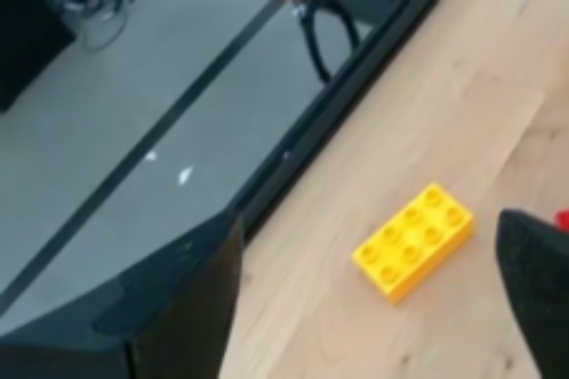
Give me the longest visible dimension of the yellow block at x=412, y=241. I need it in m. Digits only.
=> 0.065
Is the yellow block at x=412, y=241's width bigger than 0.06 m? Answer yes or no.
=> no
